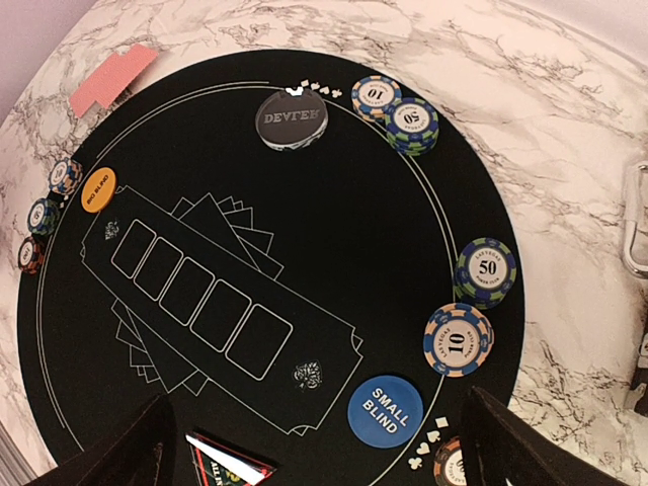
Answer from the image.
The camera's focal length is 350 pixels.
the blue button near (386,405) distance (gripper tips) ... 12.9 cm
axial distance tip to the orange button near (99,187) ... 23.5 cm
side shift to align with the orange button near (99,187) ... 21.6 cm left
gripper line to the orange button near (99,187), vertical (wrist cam) ... 0.3 cm up
